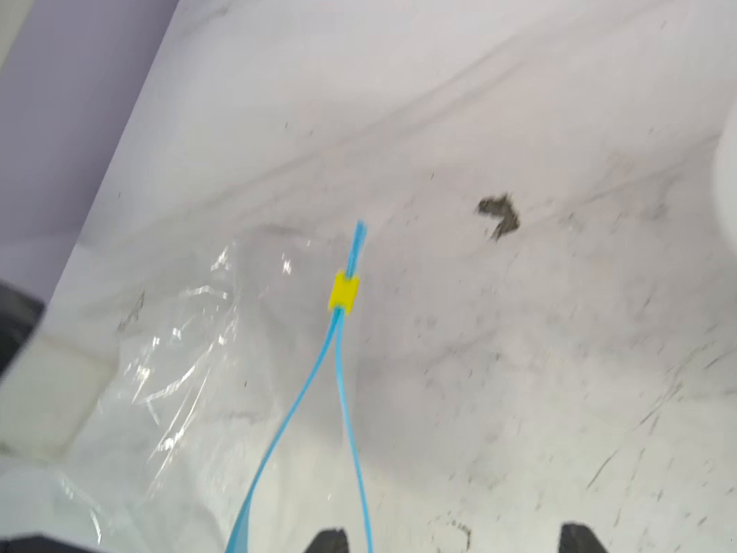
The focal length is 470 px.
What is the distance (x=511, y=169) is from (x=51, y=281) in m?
0.596

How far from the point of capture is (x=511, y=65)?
30.0cm

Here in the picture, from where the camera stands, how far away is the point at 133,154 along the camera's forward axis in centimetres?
59.1

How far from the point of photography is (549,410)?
8.77 inches

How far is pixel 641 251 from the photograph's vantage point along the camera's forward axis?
0.217m

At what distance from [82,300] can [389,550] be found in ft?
1.459

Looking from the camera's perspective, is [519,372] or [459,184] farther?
[459,184]

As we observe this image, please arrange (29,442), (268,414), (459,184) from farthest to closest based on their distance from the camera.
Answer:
(268,414)
(459,184)
(29,442)

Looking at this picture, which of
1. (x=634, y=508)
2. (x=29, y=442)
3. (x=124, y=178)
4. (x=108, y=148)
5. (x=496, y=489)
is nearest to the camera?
(x=29, y=442)

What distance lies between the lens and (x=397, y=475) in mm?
265

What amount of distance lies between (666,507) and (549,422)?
0.197 feet

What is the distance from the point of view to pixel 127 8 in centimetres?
64.7

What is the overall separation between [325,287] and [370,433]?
4.09 inches

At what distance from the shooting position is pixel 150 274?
19.22 inches

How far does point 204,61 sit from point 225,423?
382 mm

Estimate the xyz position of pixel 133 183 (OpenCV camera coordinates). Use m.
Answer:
(-0.250, -0.095, 0.568)

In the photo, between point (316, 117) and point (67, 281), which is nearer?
point (316, 117)

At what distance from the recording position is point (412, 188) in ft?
1.052

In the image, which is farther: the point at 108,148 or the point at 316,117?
the point at 108,148

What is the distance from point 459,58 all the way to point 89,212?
47.9 centimetres

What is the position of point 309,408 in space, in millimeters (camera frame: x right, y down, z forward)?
(-35, 82, 319)

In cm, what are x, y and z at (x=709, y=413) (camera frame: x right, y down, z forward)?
(14.8, 5.6, 18.0)

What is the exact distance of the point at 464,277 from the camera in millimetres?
275
